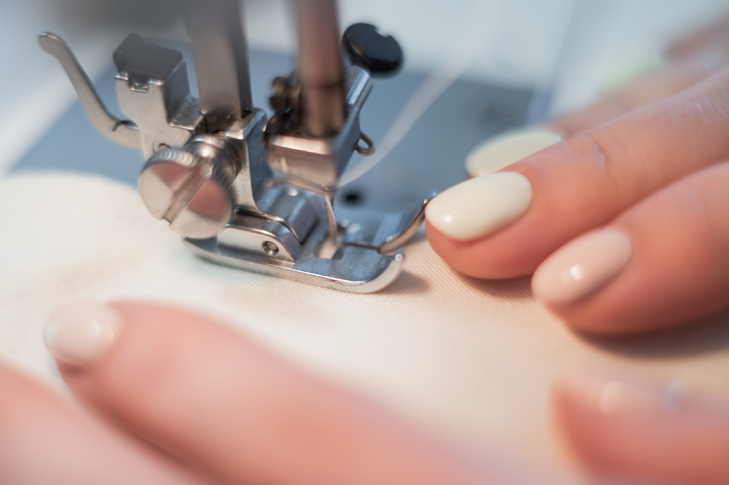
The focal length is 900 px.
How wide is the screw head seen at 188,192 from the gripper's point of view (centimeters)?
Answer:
Close to 1.3 centimeters.
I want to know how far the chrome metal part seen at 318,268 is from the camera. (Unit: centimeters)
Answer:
The chrome metal part seen at 318,268 sits about 12.3 centimeters away.
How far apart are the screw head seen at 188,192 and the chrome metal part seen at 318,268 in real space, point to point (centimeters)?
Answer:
My estimate is 2.1 centimeters.
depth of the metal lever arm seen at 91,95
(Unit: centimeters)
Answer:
I'd estimate 12.0 centimeters.
